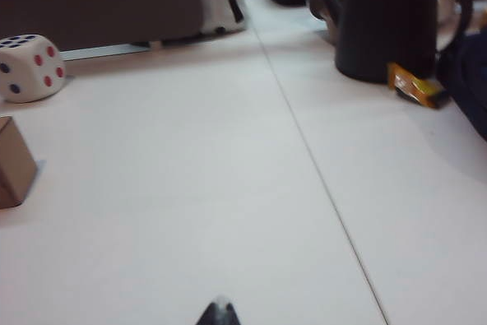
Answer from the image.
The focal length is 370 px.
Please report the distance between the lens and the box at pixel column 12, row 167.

I'd say 36.0 cm.

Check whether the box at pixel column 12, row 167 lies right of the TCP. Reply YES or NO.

NO

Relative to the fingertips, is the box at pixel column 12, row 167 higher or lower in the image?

The box at pixel column 12, row 167 is higher in the image.

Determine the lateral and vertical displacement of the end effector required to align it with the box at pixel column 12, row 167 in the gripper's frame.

It's 22.9 cm left and 11.4 cm down.

